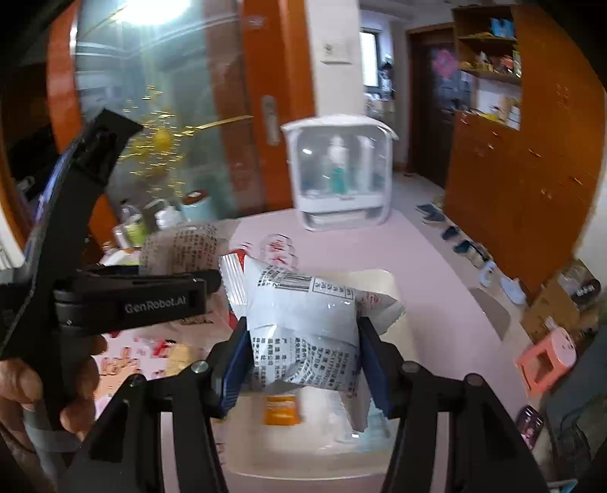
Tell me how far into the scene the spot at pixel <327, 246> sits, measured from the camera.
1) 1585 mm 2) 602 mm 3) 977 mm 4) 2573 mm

2

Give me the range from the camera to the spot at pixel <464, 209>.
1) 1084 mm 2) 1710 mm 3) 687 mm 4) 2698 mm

2

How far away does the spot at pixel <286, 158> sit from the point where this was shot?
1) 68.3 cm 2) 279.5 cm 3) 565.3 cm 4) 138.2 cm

1

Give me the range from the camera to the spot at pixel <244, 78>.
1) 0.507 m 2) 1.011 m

1

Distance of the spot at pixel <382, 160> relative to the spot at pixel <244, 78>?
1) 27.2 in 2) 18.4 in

2

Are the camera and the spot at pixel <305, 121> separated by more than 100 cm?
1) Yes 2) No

2

